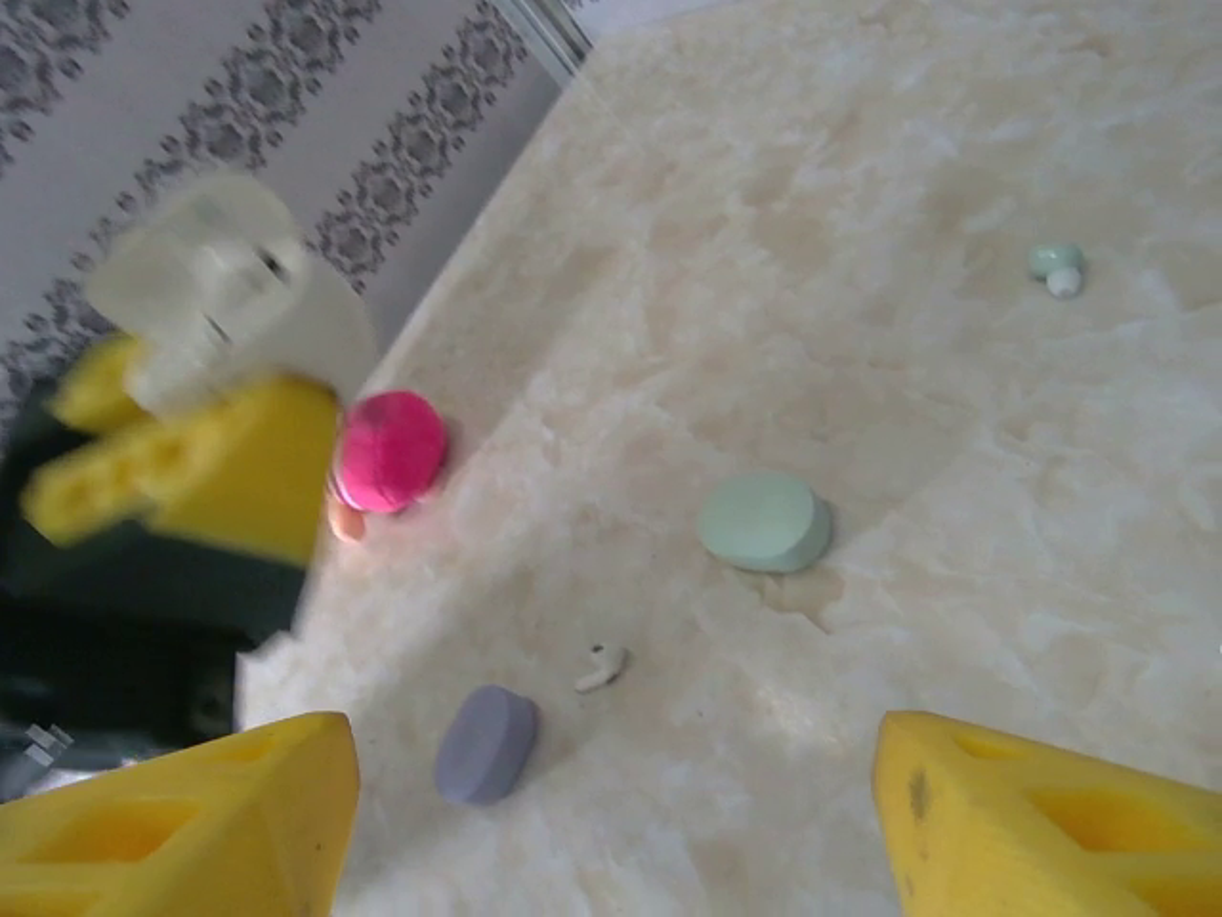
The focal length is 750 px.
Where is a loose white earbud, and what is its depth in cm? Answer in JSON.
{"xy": [602, 665], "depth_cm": 36.8}
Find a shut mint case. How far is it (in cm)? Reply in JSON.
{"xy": [764, 522], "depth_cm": 32.8}
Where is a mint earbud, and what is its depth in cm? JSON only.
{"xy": [1054, 264], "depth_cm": 31.6}
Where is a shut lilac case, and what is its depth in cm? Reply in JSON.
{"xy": [482, 742], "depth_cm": 36.6}
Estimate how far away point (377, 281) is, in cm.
74.8
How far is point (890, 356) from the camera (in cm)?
36.0
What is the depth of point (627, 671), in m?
0.367
